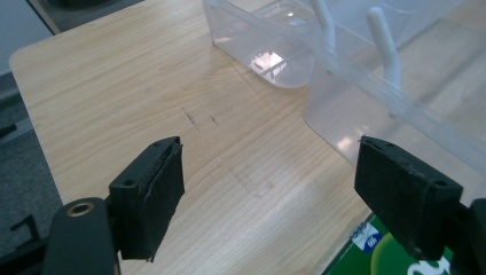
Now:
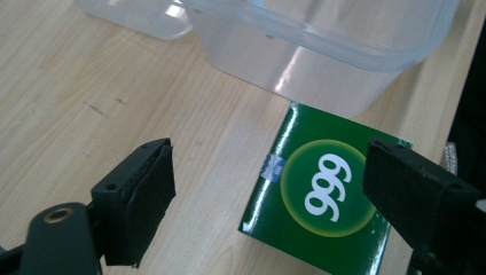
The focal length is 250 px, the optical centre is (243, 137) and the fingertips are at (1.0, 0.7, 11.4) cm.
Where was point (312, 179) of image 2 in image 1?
[408, 269]
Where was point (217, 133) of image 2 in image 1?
[291, 183]
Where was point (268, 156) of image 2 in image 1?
[364, 223]
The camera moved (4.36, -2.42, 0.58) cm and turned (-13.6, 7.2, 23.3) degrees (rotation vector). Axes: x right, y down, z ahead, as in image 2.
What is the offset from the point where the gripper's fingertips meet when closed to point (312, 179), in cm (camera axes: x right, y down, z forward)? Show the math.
In image 1: (408, 269)
Lens distortion: small
With the camera's turn undone = (408, 269) rotated by (13.6, -7.2, -23.3) degrees = (381, 137)
Parallax in x = 381 - 312 = 69 px
Pixels from centre = 381 - 243 = 138 px
Depth = (focal length * move right - pixels from centre * move ahead) / parallax = (250 * 4.36 - 138 * 0.58) / 69 = (1090 - 80.04) / 69 = 1009.96 / 69 = 14.6 cm
Right of the camera = (x - centre x) * depth / focal length = (312 - 243) * 14.6 / 250 = 4.0 cm
Down from the camera = (y - centre y) * depth / focal length = (179 - 137) * 14.6 / 250 = 2.5 cm
Offset = (right, down, depth) - fingertips = (4.0, 2.5, 14.6) - (1.0, 0.7, 11.4) = (3.0, 1.8, 3.2) cm
If I closed now, would that point be between the fingertips? no
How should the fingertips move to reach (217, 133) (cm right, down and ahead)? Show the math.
In image 1: (291, 183)
Lens distortion: small
With the camera's turn undone = (291, 183) rotated by (13.6, -7.2, -23.3) degrees = (262, 109)
Parallax in x = 262 - 217 = 45 px
Pixels from centre = 262 - 243 = 19 px
Depth = (focal length * move right - pixels from centre * move ahead) / parallax = (250 * 4.36 - 19 * 0.58) / 45 = (1090 - 11.02) / 45 = 1078.98 / 45 = 24.0 cm
Right of the camera = (x - centre x) * depth / focal length = (217 - 243) * 24.0 / 250 = -2.5 cm
Down from the camera = (y - centre y) * depth / focal length = (133 - 137) * 24.0 / 250 = -0.4 cm
Offset = (right, down, depth) - fingertips = (-2.5, -0.4, 24.0) - (1.0, 0.7, 11.4) = (-3.5, -1.1, 12.6) cm
If I closed now, would that point be between the fingertips? no
